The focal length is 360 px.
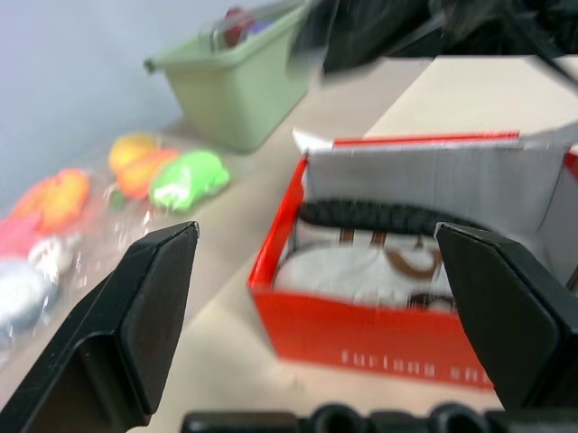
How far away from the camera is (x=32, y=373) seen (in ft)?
0.178

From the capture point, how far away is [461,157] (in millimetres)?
256

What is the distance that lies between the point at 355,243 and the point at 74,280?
27.2 centimetres

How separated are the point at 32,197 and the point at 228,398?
1.170ft

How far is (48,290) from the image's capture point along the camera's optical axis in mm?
326

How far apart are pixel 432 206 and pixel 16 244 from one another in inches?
16.53

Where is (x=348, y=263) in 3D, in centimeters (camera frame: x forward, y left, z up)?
(23.7, -4.1, -3.0)

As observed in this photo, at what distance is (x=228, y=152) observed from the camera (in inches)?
20.90

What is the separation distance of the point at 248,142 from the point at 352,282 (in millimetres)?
330

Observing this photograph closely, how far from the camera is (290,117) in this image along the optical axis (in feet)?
1.908

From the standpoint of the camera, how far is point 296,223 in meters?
0.269

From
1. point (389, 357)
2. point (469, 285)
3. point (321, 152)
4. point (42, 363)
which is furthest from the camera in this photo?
point (321, 152)

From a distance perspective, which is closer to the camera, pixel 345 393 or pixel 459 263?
pixel 459 263

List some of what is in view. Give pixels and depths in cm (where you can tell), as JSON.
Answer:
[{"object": "box", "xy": [361, 337]}, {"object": "shoes", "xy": [361, 269], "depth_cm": 23.2}]

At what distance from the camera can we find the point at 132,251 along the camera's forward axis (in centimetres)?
7.5

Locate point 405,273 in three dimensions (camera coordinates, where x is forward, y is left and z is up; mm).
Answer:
(222, -74, -34)

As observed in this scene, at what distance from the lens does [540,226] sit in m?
0.259
